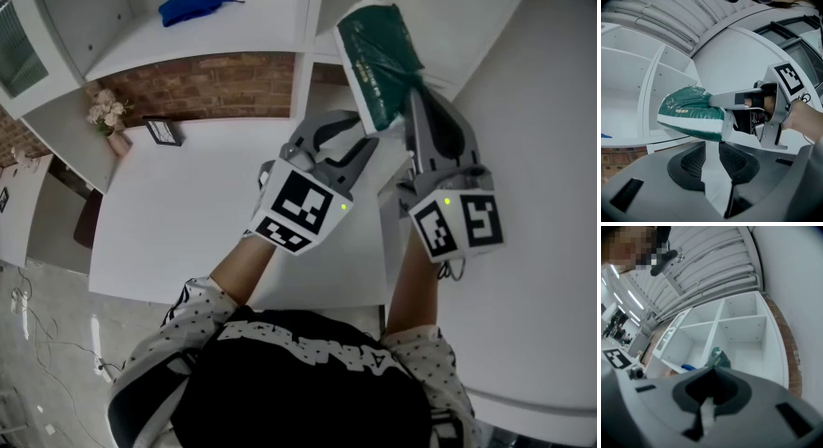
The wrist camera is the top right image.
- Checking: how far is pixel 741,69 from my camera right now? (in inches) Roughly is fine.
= 22
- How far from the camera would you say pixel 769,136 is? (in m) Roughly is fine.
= 0.09
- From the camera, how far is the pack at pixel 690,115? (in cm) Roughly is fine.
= 11
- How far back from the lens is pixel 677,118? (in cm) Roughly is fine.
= 12
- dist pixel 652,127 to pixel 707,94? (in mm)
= 358
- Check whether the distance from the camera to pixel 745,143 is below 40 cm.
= No.
